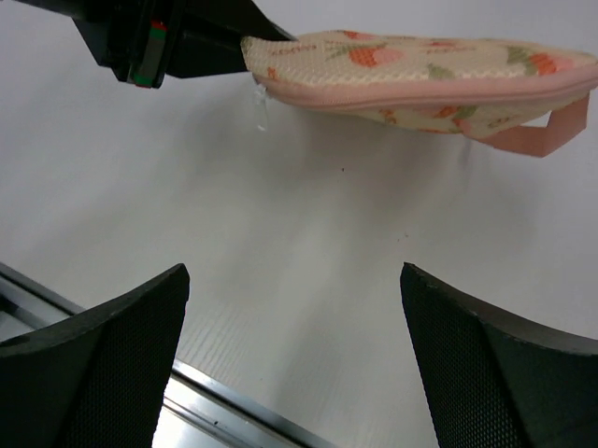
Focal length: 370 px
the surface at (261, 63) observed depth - 16cm
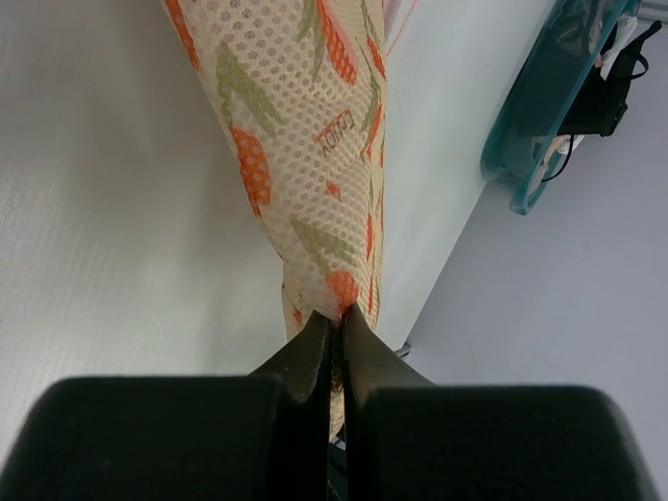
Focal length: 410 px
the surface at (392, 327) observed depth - 66cm
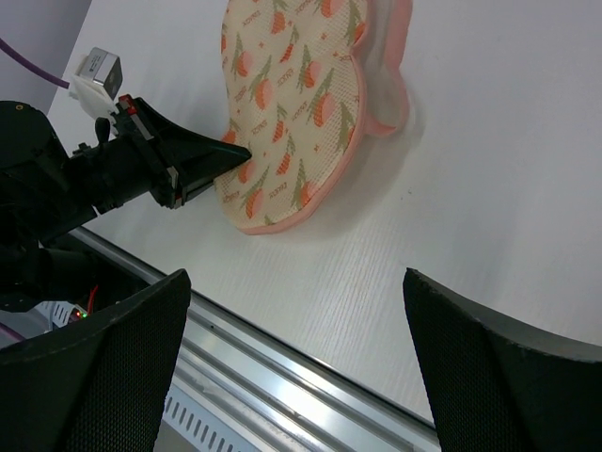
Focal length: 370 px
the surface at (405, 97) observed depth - 33cm
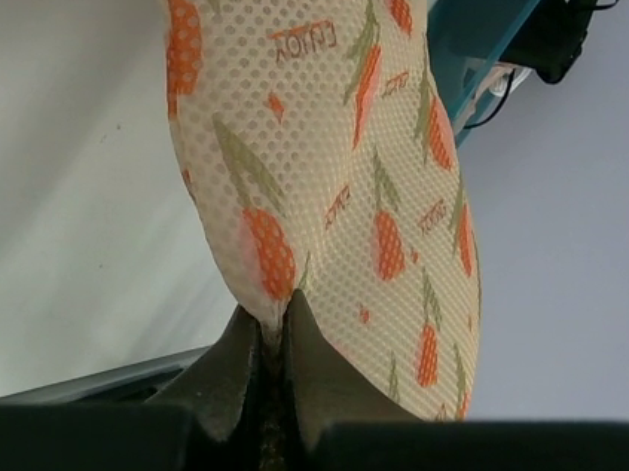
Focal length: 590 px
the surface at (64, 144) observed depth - 23cm
